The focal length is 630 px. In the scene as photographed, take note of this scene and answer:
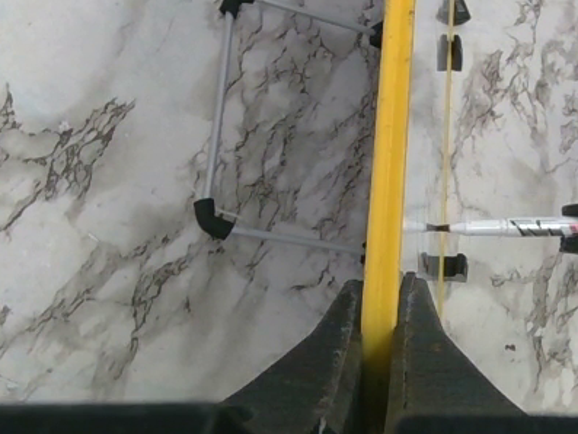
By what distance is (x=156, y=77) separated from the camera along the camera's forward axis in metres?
0.372

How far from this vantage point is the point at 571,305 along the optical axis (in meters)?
0.454

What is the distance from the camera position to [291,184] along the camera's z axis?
387 millimetres

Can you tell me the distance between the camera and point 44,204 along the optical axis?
329 millimetres

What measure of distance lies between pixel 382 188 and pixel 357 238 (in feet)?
0.935

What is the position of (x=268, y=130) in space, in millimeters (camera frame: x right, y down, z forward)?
(-11, -52, 391)

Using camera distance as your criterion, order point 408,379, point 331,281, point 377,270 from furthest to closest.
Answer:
point 331,281 > point 377,270 > point 408,379

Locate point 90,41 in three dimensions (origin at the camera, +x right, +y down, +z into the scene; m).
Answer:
(-0.103, -0.094, 0.363)

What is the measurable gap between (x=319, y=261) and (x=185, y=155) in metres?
0.096

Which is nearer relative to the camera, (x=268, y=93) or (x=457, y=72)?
(x=268, y=93)

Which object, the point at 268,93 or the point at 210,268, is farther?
the point at 268,93

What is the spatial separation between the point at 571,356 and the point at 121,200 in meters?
0.326

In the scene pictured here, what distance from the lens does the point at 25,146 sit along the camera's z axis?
334 millimetres

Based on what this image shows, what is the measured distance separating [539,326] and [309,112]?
0.223m

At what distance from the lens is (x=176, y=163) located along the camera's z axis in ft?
1.185

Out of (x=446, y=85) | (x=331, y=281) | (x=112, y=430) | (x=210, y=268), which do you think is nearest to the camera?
(x=112, y=430)

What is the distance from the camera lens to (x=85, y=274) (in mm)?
326

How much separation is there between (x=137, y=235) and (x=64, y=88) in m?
0.085

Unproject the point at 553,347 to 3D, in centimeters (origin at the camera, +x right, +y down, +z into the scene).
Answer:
(19.2, 9.6, 43.4)

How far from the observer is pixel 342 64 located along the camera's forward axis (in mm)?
431

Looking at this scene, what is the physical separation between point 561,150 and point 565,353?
0.174 meters

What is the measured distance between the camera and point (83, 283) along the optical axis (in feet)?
1.065

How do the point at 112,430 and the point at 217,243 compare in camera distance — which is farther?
the point at 217,243
